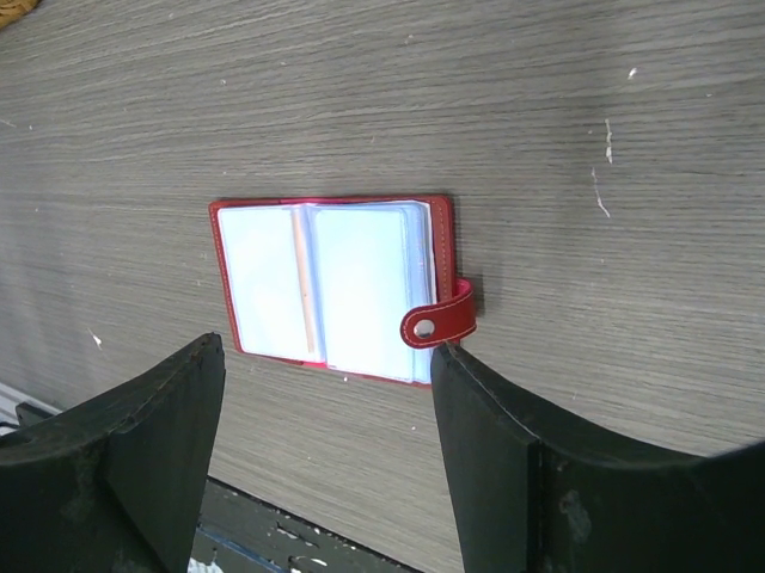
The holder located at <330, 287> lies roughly 5.5 inches from the fingertips.
